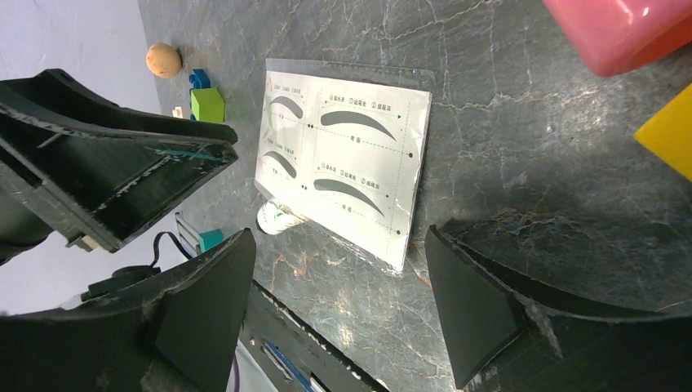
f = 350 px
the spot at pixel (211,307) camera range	99 millimetres.
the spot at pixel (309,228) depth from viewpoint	248 millimetres.
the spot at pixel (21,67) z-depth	588 millimetres.
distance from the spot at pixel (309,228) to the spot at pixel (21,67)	663 millimetres.
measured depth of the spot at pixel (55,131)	172 millimetres.
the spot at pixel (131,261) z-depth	718 millimetres.
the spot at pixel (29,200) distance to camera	178 millimetres.
